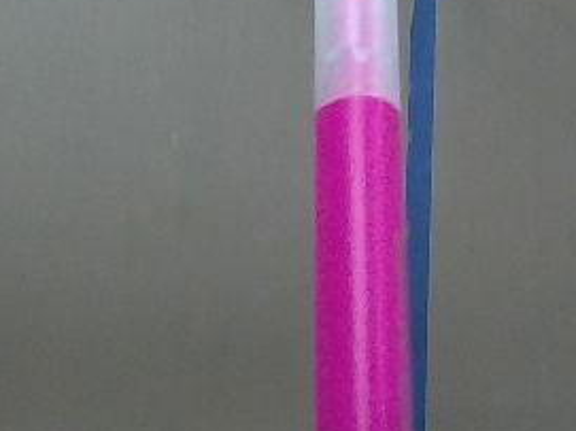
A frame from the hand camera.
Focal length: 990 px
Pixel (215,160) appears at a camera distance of 38.5cm.
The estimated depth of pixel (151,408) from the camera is 38.4cm.
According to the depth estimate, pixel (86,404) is 38.4cm from the camera.
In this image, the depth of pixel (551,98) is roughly 38.5cm.
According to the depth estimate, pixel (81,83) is 38.5cm from the camera.
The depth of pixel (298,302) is 38.5cm.
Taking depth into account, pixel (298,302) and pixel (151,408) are 7.0cm apart.
